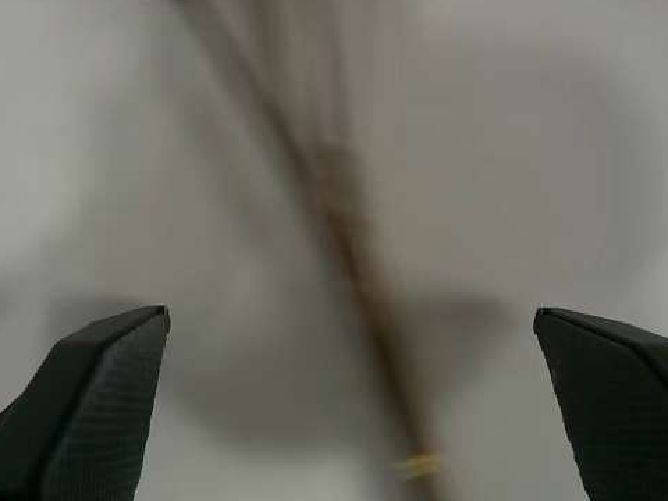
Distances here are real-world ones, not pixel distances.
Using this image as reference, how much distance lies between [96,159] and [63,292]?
0.095 feet

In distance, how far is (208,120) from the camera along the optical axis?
0.115 m

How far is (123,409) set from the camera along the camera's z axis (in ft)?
0.256

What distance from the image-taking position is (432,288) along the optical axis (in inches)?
4.50

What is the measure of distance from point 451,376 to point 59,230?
0.287ft

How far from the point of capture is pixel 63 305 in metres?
0.113

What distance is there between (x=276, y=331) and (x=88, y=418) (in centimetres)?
5.1

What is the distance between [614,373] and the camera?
0.079 m

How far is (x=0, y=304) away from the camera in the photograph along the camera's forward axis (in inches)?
4.48

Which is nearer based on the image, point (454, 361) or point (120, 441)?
point (120, 441)

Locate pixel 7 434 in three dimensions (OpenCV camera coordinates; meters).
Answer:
(-0.037, 0.021, 0.059)

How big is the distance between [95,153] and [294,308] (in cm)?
5.3

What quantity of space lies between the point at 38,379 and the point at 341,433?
0.212ft

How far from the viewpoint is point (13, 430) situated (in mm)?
60

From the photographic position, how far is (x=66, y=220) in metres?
0.114

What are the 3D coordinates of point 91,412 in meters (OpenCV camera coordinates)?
(-0.030, 0.020, 0.067)

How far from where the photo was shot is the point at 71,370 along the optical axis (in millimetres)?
68

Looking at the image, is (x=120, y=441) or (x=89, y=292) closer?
(x=120, y=441)

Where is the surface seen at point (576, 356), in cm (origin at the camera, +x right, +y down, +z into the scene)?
(4.0, 1.8, 9.1)

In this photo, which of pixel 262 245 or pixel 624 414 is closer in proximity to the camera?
pixel 624 414
